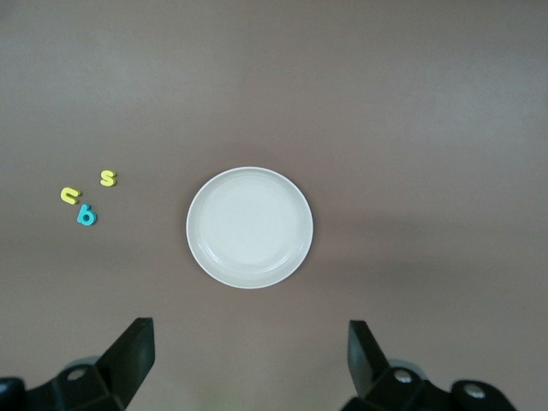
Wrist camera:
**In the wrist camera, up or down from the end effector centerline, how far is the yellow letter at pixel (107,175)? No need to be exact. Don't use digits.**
Seven centimetres up

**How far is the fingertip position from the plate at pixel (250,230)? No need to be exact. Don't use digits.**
Thirty-eight centimetres

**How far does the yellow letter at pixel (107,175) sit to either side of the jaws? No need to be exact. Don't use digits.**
Twenty-five centimetres left

